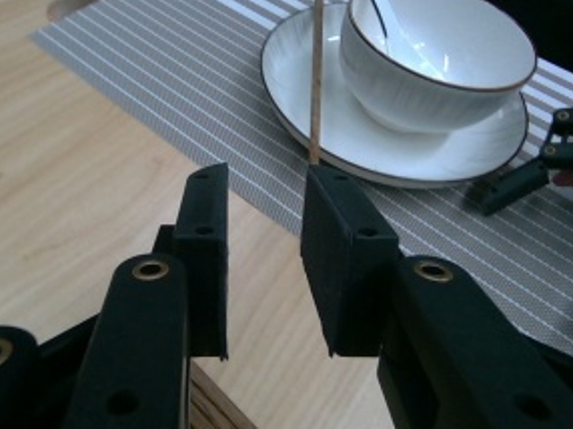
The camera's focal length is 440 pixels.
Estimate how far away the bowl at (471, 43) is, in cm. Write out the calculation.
Real size ≈ 11.5 cm
Edges: (341, 55), (535, 55)
Size in the image = 535 − 341 = 194 px
Depth = focal length × real size ÷ size in the image = 440 × 11.5 ÷ 194 = 26.1 cm
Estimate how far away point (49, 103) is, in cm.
30.0
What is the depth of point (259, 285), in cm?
23.4
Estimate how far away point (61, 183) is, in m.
0.261
